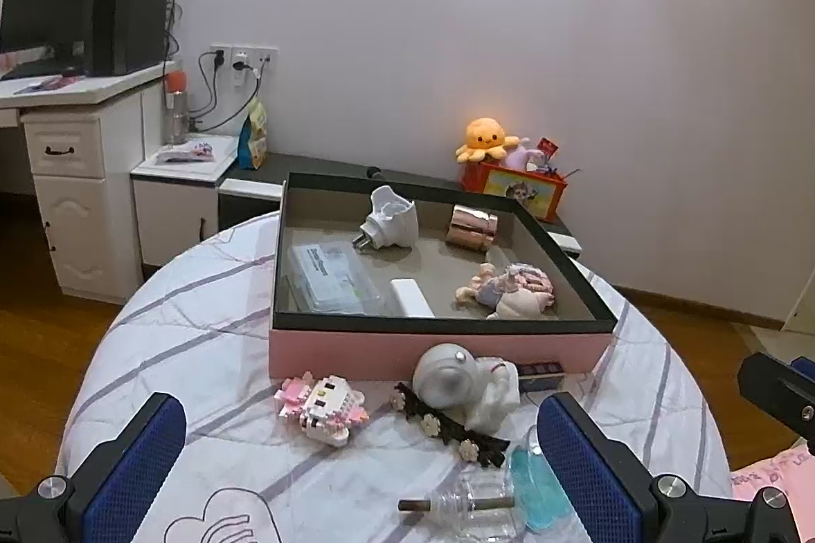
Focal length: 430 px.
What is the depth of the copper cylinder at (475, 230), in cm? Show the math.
Real span ≈ 5.4 cm
Opposite edges: (449, 223), (497, 237)
Span in pixels = √((497 − 449)² + (237 − 223)²) = 50 px
Distance from the camera = focal length × real span / span in pixels = 430 × 5.4 / 50 = 46.4 cm
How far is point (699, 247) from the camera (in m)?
1.620
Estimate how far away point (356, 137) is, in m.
1.463
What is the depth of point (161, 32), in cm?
116.2
